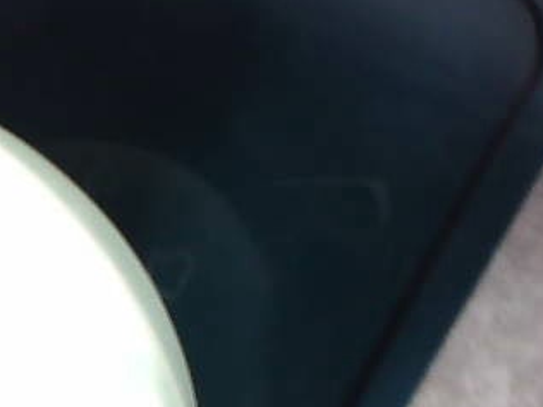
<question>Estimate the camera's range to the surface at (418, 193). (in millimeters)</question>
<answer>178 millimeters</answer>
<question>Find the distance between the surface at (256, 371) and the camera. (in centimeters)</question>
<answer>18 centimeters</answer>
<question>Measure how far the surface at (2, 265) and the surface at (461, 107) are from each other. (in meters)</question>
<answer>0.10 meters</answer>
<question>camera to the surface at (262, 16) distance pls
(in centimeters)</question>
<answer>18 centimeters</answer>
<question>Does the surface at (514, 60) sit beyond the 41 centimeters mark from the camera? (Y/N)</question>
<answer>N</answer>
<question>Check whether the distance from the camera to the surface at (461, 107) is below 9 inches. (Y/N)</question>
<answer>Y</answer>
